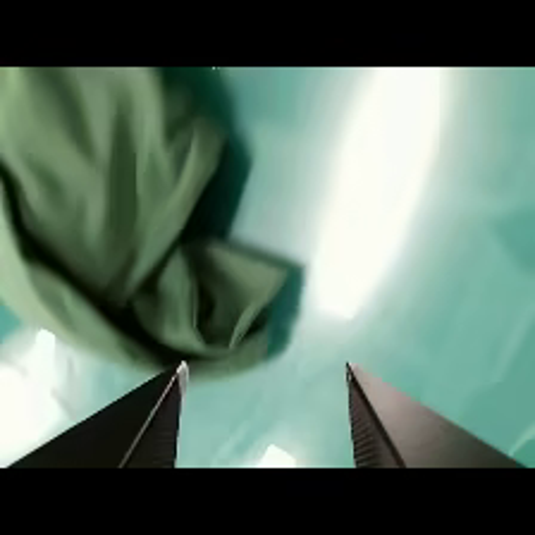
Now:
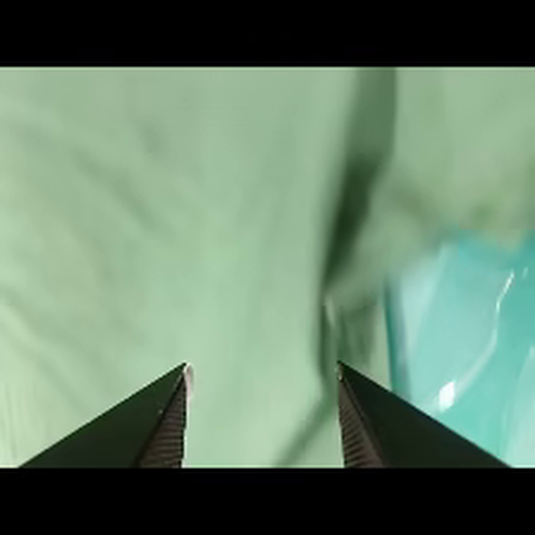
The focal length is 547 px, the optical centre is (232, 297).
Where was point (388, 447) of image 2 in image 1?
on the gripper
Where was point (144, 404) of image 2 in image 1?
on the gripper
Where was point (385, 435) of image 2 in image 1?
on the gripper
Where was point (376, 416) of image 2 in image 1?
on the gripper
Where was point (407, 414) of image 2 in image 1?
on the gripper
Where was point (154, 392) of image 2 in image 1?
on the gripper
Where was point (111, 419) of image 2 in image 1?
on the gripper
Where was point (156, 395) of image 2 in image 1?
on the gripper
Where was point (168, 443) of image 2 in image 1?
on the gripper
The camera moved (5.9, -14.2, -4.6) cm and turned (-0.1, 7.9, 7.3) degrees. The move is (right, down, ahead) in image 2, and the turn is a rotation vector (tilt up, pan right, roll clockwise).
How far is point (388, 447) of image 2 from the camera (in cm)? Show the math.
In image 1: it moves with the camera, so can't triangulate
Depth by eye ≈ 11.6 cm
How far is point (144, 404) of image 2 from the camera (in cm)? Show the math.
In image 1: it moves with the camera, so can't triangulate
Depth by eye ≈ 13.5 cm
